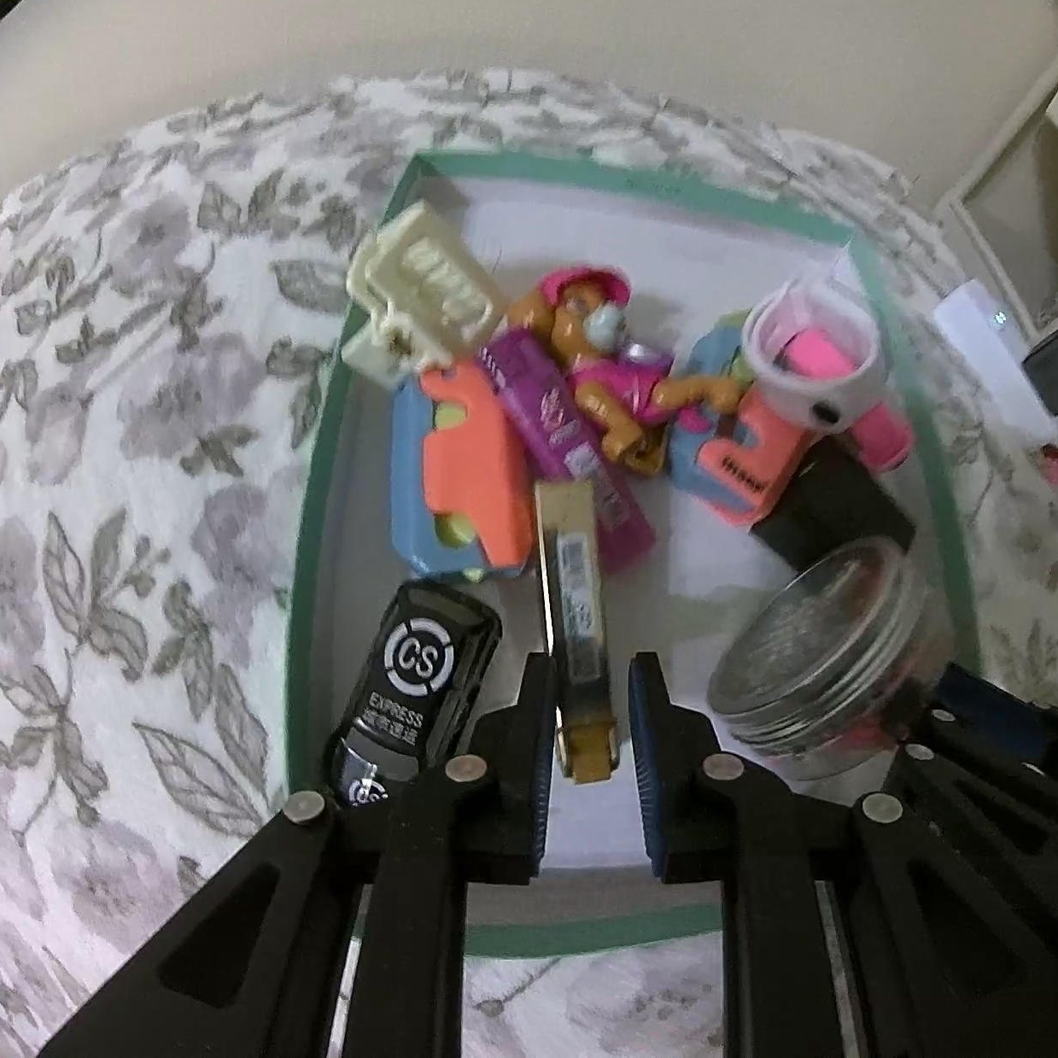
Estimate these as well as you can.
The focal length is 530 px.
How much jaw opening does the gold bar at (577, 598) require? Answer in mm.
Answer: ~14 millimeters
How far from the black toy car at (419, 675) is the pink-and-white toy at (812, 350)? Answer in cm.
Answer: ~17 centimeters
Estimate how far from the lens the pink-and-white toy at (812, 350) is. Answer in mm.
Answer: ~169 millimeters
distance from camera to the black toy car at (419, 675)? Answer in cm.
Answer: ~12 centimeters
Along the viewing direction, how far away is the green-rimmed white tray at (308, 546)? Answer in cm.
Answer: ~13 centimeters
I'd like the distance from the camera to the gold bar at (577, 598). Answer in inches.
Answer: ~5 inches
